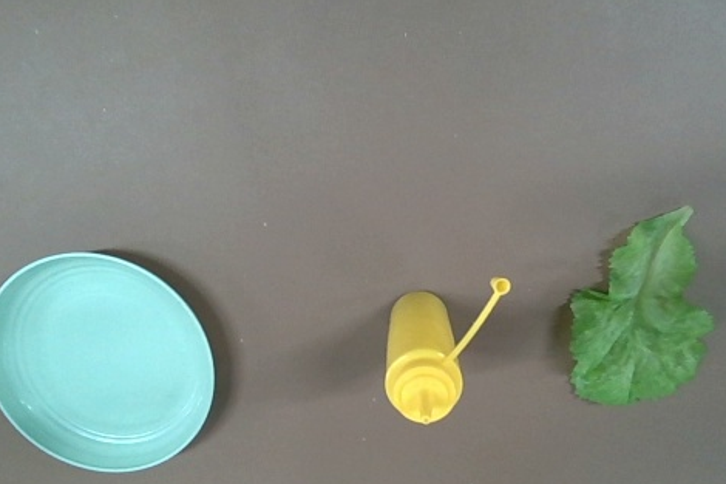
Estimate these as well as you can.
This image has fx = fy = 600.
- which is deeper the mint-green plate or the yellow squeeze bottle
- The mint-green plate.
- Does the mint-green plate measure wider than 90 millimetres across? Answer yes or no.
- Yes.
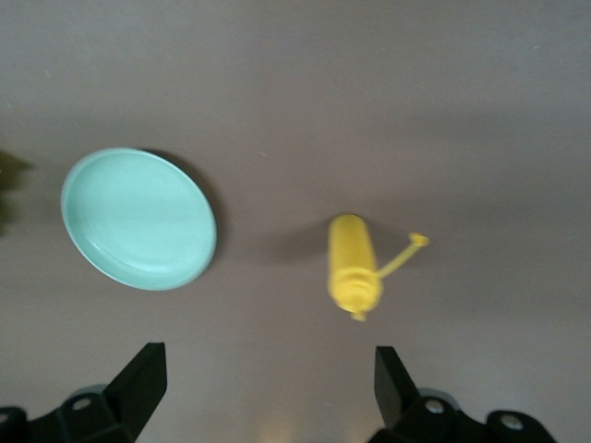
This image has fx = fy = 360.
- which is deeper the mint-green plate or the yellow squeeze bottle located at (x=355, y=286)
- The mint-green plate.
